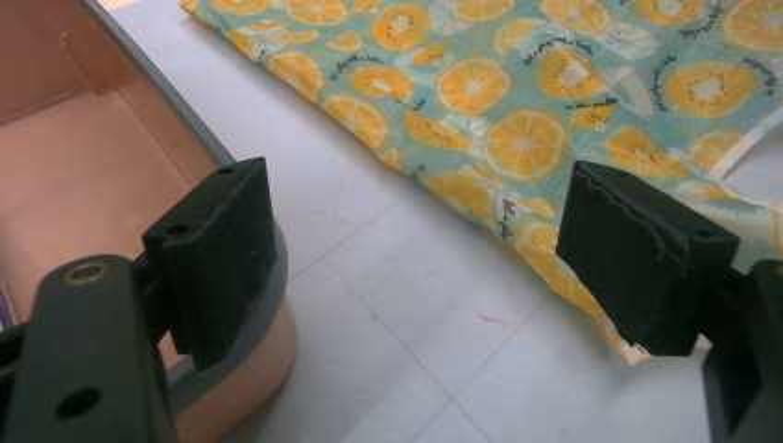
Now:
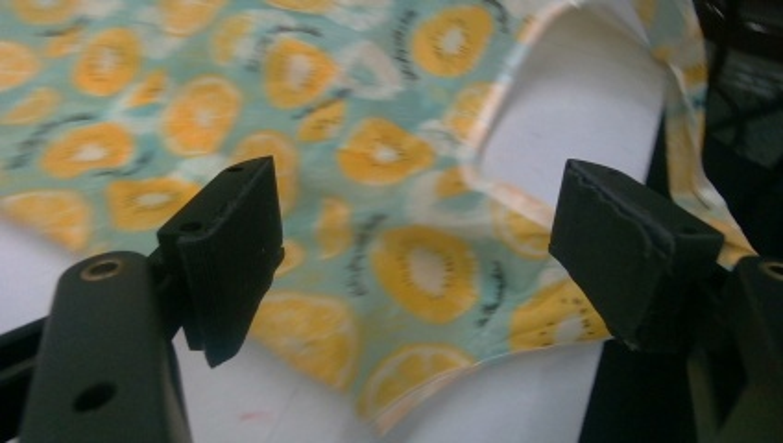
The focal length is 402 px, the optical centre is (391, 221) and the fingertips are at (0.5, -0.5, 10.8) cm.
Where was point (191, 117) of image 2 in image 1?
[462, 84]
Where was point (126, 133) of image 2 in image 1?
[408, 81]
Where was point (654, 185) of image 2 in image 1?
out of view
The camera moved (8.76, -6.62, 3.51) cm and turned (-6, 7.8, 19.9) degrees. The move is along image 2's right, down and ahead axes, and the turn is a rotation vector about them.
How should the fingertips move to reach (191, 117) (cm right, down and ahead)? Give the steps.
Same point in image 1: (462, 84)
Lens distortion: small
Without the rotation = (462, 84) rotated by (6, -7.8, -19.9) degrees = (350, 30)
Disparity in x = 350 - 191 = 159 px
Pixels from centre = 350 - 391 = -41 px
Depth = (focal length * move right - pixels from centre * move ahead) / disparity = (402 * 8.76 - (-41) * 3.51) / 159 = (3521.52 - (-143.91)) / 159 = 3665.43 / 159 = 23.1 cm
Right of the camera ≈ -11.7 cm
Down from the camera ≈ -6.0 cm
Offset = (right, down, depth) - fingertips = (-11.7, -6.0, 23.1) - (0.5, -0.5, 10.8) = (-12.2, -5.5, 12.3) cm
If I closed now, would that point be between the fingertips? no
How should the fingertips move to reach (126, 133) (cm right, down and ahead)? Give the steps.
Same point in image 1: (408, 81)
Lens distortion: small
Without the rotation = (408, 81) rotated by (6, -7.8, -19.9) degrees = (295, 43)
Disparity in x = 295 - 126 = 169 px
Pixels from centre = 295 - 391 = -96 px
Depth = (focal length * move right - pixels from centre * move ahead) / disparity = (402 * 8.76 - (-96) * 3.51) / 169 = (3521.52 - (-336.96)) / 169 = 3858.48 / 169 = 22.8 cm
Right of the camera ≈ -15.2 cm
Down from the camera ≈ -5.1 cm
Offset = (right, down, depth) - fingertips = (-15.2, -5.1, 22.8) - (0.5, -0.5, 10.8) = (-15.7, -4.6, 12.0) cm
If I closed now, would that point be between the fingertips? no
